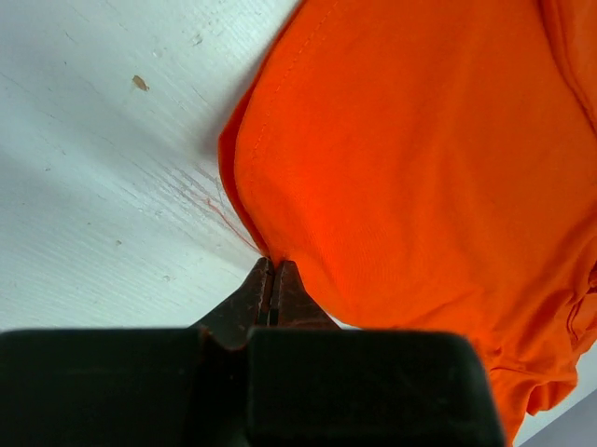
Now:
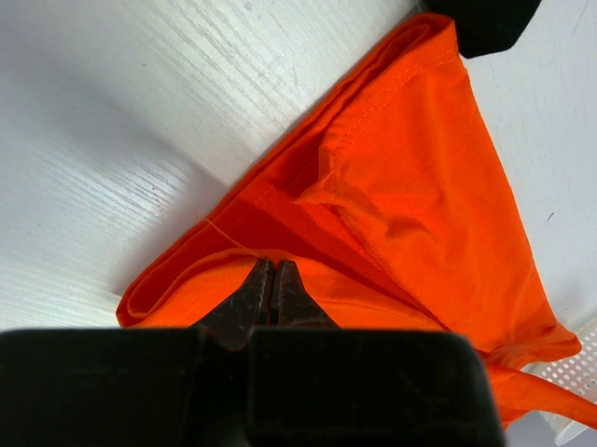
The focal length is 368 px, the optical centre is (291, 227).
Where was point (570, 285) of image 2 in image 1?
out of view
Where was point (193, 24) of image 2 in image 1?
out of view
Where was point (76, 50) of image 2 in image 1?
out of view
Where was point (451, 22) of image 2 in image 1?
out of view
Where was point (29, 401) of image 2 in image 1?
on the gripper
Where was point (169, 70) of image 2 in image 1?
out of view
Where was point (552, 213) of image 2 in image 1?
out of view
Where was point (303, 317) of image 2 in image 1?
on the gripper
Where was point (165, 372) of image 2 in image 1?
on the gripper
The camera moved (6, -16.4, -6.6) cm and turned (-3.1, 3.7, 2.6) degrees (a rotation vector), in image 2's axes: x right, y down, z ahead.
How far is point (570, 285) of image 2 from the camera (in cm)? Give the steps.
Match in image 1: out of view, so can't triangulate
Depth ≈ 46.4 cm
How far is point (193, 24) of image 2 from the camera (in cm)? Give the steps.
Match in image 1: out of view, so can't triangulate
Depth ≈ 13.4 cm
